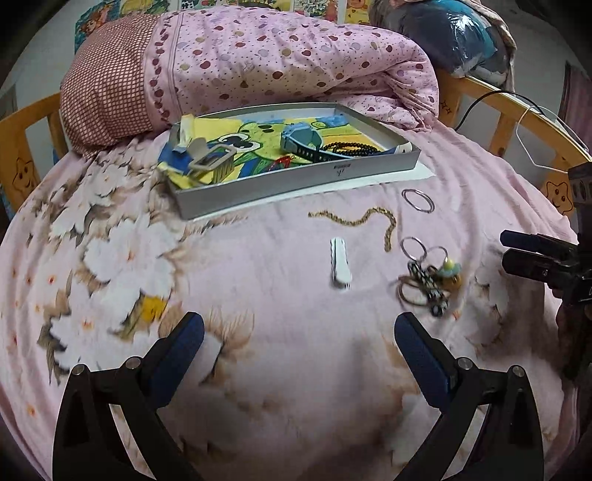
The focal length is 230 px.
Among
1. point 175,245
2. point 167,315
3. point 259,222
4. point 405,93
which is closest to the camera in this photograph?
point 167,315

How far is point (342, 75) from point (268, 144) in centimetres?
24.9

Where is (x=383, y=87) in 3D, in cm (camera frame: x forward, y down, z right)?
(45.2, -42.5, 22.6)

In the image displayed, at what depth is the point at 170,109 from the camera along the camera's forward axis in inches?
13.04

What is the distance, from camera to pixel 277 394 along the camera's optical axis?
4.23 inches

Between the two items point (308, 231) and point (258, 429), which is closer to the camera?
point (258, 429)

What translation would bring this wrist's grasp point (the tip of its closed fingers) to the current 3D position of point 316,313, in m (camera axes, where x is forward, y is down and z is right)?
(0.017, 0.008, 0.013)

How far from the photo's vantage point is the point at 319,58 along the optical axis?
32.2 cm

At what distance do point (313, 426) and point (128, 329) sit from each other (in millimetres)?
138

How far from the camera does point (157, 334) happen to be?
0.125m

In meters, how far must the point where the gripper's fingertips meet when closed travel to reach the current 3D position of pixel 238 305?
0.043

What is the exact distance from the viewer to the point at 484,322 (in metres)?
0.140

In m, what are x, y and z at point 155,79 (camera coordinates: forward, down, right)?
(0.270, -0.317, -0.263)

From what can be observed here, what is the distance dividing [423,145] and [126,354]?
1.809 feet

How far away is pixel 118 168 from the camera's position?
0.934ft

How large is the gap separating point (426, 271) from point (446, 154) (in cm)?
35.1

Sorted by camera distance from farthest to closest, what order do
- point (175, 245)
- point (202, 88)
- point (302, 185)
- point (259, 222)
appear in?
point (202, 88), point (302, 185), point (259, 222), point (175, 245)

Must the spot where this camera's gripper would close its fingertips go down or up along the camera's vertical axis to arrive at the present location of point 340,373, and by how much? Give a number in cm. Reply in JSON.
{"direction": "down", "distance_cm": 3.9}

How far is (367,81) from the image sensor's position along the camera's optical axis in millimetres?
441

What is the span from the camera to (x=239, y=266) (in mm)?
171

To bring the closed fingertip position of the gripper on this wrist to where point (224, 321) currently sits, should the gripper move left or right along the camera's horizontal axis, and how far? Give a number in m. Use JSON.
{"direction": "left", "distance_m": 0.047}

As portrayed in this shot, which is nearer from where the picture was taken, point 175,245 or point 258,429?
point 258,429

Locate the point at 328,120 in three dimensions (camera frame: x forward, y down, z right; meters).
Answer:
(0.423, -0.273, 0.067)

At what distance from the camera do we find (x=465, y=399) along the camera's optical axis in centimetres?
4.3

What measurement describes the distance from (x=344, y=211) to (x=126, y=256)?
222mm

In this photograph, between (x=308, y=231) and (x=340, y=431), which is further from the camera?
(x=308, y=231)

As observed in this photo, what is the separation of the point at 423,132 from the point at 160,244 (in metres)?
0.583
